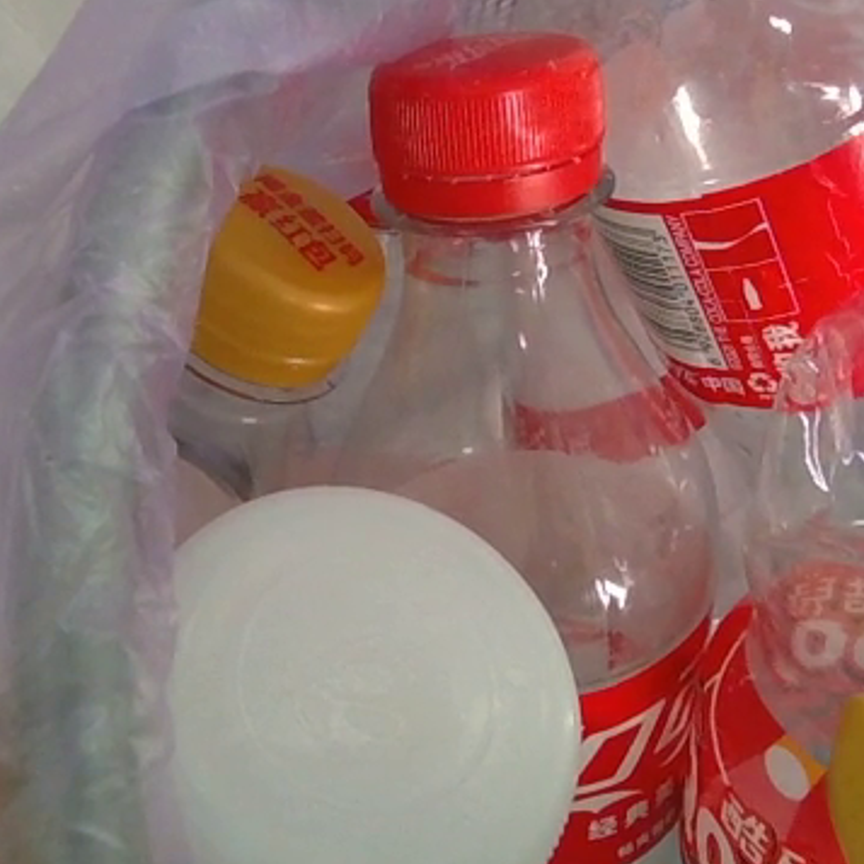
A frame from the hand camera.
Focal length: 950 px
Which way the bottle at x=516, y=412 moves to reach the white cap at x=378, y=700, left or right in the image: left.
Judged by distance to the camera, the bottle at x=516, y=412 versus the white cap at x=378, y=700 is farther.
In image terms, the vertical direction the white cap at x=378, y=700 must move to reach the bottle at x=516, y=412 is up.
